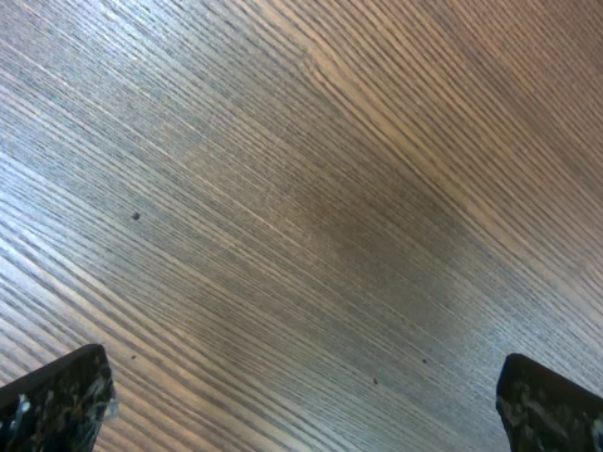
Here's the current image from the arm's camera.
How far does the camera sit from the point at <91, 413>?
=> 8.8 cm
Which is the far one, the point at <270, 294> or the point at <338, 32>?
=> the point at <270, 294>
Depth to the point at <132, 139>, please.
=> 16.2 cm
